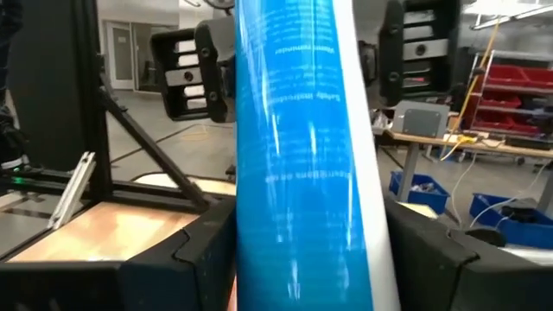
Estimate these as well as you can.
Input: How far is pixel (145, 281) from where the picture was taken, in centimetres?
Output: 4.0 centimetres
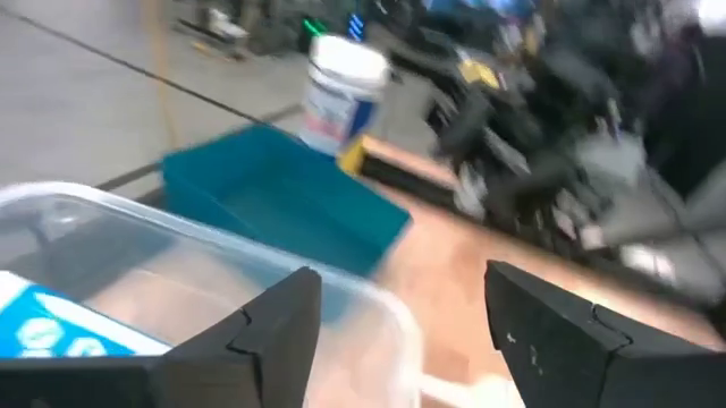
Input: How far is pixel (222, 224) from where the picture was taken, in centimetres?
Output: 37.0 centimetres
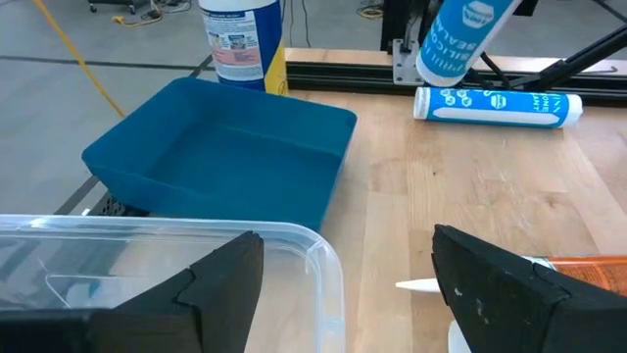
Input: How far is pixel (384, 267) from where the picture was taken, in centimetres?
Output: 31.4 centimetres
